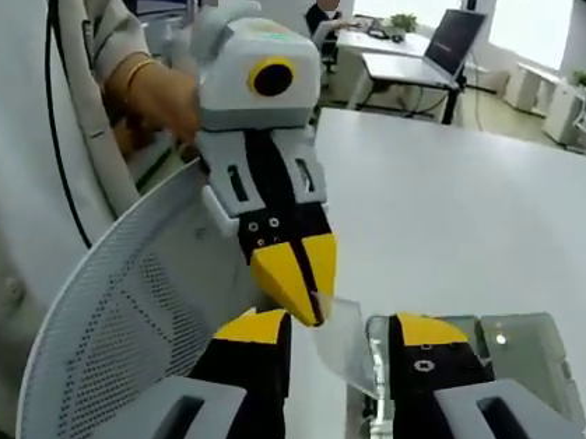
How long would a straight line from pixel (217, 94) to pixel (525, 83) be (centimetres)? roughly 485.6 centimetres
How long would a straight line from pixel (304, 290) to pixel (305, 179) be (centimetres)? roughly 7.2 centimetres
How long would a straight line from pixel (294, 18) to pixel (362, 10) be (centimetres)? roughly 108.4 centimetres
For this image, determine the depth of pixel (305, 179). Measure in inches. roughly 7.3 inches
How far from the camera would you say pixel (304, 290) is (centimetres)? roughly 15.0 centimetres
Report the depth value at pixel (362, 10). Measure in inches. roughly 142.4 inches
